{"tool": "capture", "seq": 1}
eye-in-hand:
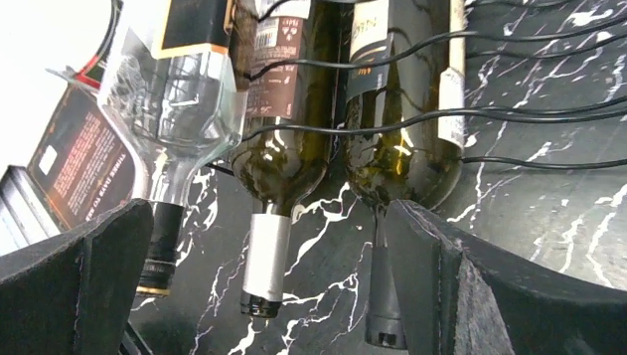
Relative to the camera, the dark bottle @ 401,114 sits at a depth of 25.3 centimetres.
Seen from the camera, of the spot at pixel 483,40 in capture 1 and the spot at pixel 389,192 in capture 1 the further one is the spot at pixel 483,40 in capture 1.
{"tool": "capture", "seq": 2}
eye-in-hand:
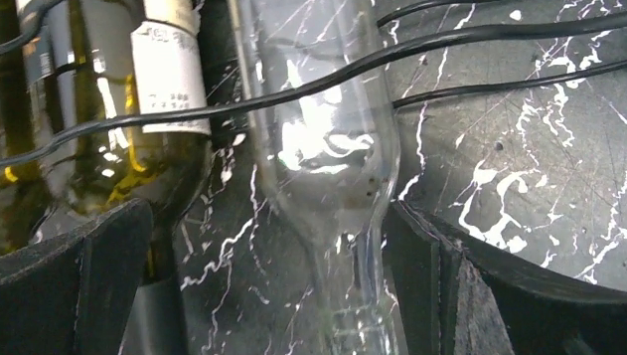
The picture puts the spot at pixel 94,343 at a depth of 10.5 centimetres.
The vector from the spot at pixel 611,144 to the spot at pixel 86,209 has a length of 22.4 centimetres.
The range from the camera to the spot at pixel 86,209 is 17.4 centimetres.
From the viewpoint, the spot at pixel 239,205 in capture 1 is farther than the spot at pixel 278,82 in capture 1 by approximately 9.1 centimetres.
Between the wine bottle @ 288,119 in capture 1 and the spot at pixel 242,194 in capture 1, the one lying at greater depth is the spot at pixel 242,194 in capture 1.
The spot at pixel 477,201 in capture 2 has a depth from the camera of 20.5 centimetres.
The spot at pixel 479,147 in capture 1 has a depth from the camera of 30.6 centimetres.
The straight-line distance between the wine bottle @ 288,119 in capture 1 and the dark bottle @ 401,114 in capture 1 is 7.9 centimetres.
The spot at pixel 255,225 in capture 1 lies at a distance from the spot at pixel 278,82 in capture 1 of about 10.0 centimetres.
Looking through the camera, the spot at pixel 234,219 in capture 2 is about 23.7 centimetres away.
